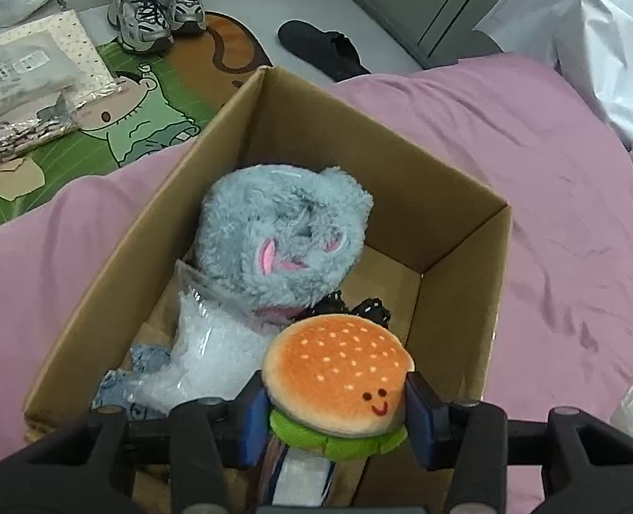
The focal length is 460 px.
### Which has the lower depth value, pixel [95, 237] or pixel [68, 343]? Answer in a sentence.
Pixel [68, 343] is nearer the lens.

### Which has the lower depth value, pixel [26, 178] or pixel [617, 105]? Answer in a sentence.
Pixel [617, 105] is nearer the lens.

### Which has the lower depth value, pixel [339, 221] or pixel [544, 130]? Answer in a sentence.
Pixel [339, 221] is nearer the lens.

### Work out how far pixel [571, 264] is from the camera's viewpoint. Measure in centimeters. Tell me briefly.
Somewhere near 35.6 cm.

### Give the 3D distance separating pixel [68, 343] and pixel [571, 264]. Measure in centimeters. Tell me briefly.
approx 37.8 cm

